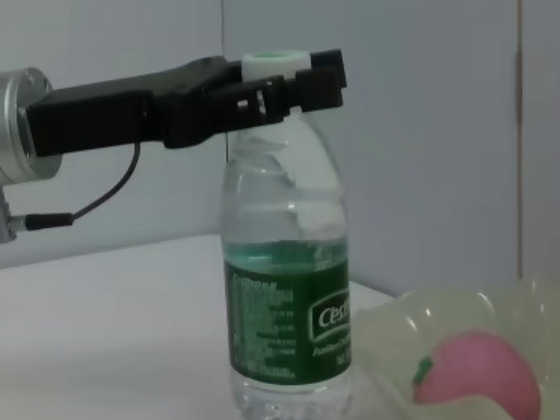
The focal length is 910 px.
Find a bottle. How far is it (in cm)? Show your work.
Location: (286, 224)
Edge pixels: (225, 275), (347, 270)
Apparent span = √((347 − 225)² + (275 − 270)²) = 122 px
Real span ≈ 5.7 cm
Distance = focal length × real span ÷ apparent span = 910 × 5.7 ÷ 122 = 42.5 cm
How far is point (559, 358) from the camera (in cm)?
55.7
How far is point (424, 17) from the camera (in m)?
0.695
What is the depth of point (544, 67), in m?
0.600
